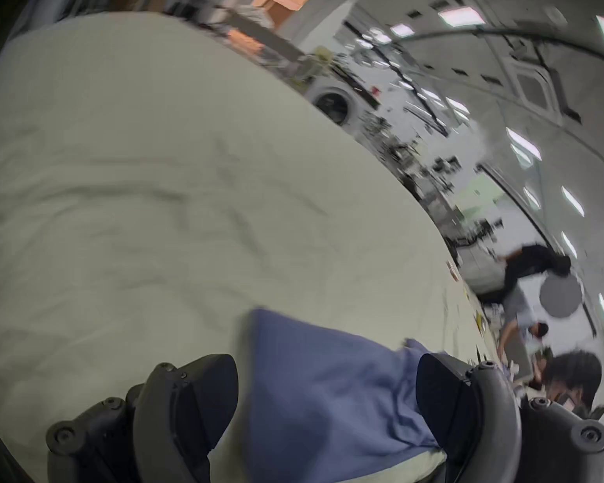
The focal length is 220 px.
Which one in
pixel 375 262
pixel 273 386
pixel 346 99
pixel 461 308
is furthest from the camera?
pixel 346 99

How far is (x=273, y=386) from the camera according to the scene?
14.7 cm

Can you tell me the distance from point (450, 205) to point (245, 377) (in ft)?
19.86

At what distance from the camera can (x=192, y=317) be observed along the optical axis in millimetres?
144

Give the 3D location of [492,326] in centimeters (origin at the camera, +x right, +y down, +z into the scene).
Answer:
(221.4, 98.6, 181.7)

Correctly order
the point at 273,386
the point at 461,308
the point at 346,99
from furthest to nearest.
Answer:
the point at 346,99 → the point at 461,308 → the point at 273,386

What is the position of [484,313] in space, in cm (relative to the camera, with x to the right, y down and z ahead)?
(215.3, 84.7, 194.2)

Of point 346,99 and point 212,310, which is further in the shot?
point 346,99

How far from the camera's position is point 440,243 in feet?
3.38

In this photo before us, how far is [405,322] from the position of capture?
32.7 cm

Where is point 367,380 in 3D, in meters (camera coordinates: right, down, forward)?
(0.067, 0.148, 0.198)

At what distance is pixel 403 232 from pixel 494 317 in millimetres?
2507

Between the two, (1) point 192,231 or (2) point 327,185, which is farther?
(2) point 327,185

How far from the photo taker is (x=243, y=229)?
225 mm

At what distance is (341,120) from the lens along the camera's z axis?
6.352 feet

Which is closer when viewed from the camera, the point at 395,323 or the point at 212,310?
the point at 212,310

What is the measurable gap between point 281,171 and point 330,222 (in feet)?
0.37

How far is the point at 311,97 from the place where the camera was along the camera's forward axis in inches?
68.33

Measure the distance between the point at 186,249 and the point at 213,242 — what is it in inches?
1.09

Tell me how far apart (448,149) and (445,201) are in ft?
8.97

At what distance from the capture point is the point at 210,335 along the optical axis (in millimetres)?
145

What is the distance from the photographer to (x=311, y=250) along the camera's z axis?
277mm

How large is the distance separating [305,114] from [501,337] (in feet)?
9.58
